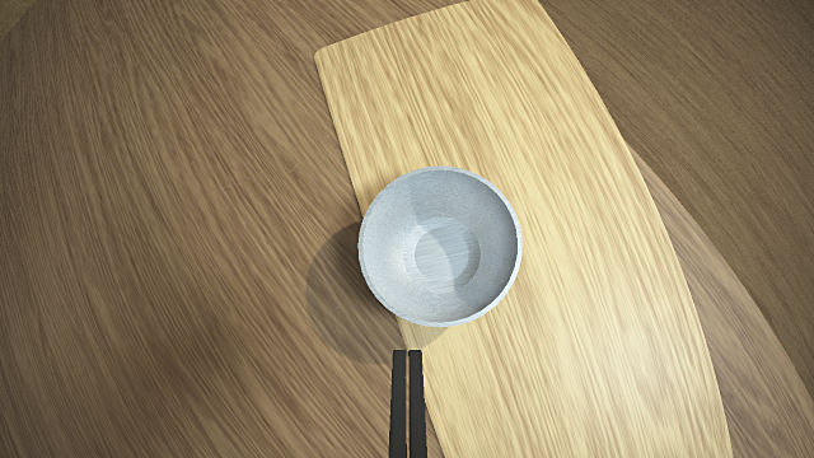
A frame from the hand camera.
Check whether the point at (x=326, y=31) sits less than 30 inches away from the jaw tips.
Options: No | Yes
Yes
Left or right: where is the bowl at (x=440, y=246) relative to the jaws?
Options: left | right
right
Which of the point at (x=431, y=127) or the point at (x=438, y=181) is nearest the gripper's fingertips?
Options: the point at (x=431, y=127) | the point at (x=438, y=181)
the point at (x=438, y=181)
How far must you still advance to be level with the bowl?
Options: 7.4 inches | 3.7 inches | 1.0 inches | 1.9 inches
7.4 inches
